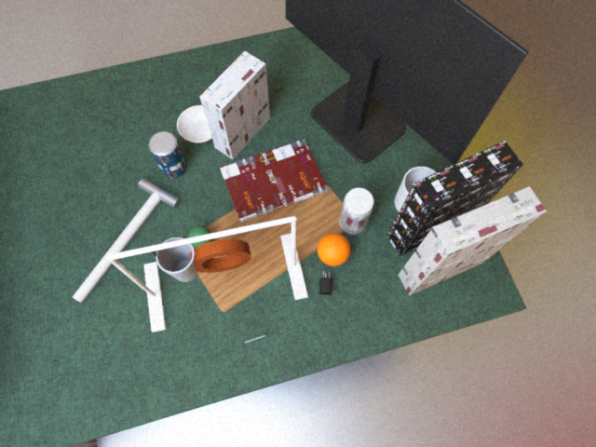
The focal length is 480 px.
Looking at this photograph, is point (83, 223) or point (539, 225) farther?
point (539, 225)

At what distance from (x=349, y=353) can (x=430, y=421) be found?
813 mm

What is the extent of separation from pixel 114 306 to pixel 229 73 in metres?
0.593

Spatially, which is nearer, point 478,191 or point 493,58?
point 493,58

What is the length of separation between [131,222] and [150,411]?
1.414ft

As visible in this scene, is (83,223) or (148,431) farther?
(148,431)

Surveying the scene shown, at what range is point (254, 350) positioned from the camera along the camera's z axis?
3.452 feet

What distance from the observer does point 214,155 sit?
1238 mm

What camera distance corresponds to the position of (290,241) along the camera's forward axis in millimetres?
1136

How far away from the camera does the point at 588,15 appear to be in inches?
93.43

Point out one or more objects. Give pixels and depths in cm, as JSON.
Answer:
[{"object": "bowl", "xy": [194, 125], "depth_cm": 126.7}, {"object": "hammer", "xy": [128, 234], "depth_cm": 112.8}, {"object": "jar", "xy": [356, 210], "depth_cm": 104.0}]

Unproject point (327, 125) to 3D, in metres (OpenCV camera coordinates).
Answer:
(0.078, -0.261, 1.263)

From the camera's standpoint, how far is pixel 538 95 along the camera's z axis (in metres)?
2.188

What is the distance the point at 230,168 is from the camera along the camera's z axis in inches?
47.62

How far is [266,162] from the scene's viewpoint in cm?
121.6

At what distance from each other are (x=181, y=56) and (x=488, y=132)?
1.402m

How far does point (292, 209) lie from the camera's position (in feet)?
3.874

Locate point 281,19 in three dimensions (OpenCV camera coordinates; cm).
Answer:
(-8.1, -101.1, 235.0)
